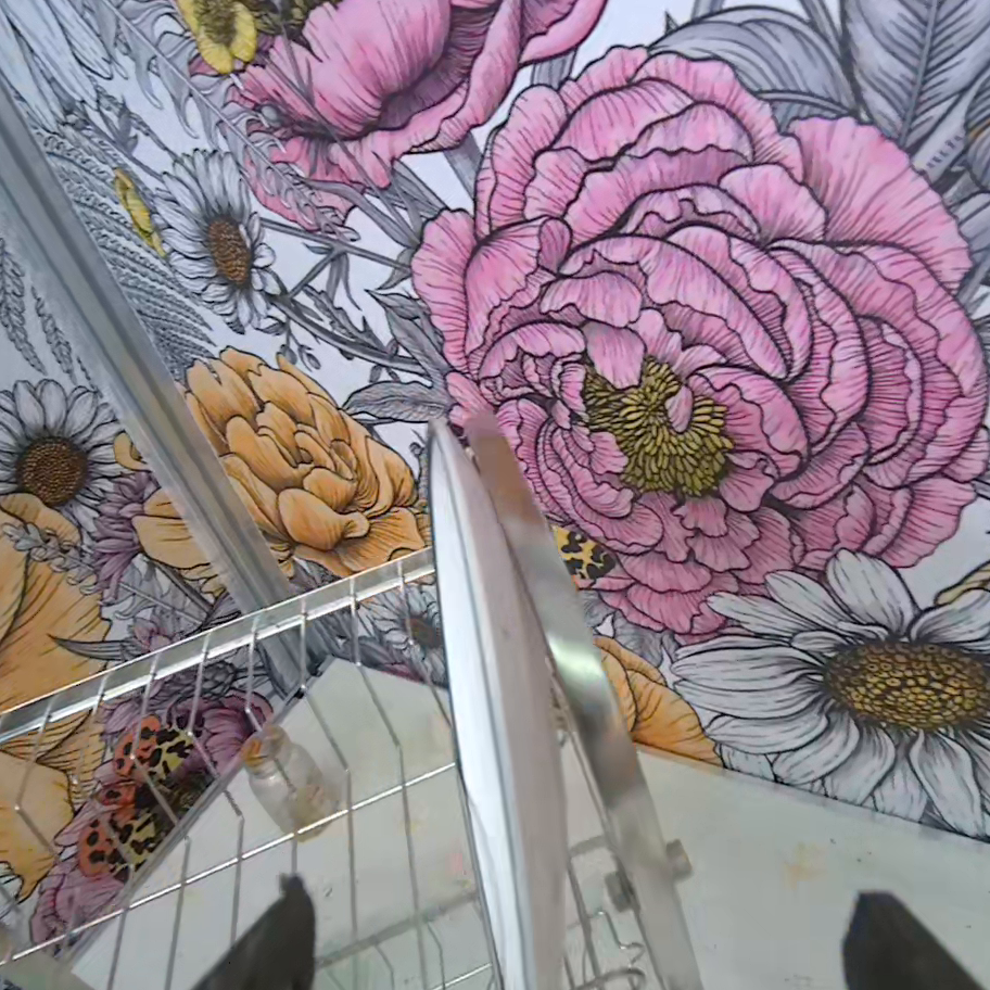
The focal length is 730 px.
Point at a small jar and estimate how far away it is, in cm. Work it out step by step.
Location: (287, 781)
Edges: (253, 736), (321, 827)
Span in pixels = √((321 − 253)² + (827 − 736)²) = 114 px
Actual span ≈ 9.8 cm
Depth = focal length × actual span / span in pixels = 730 × 9.8 / 114 = 62.8 cm
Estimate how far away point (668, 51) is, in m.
0.324
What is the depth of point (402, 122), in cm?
40.3
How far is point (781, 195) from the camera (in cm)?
33.7
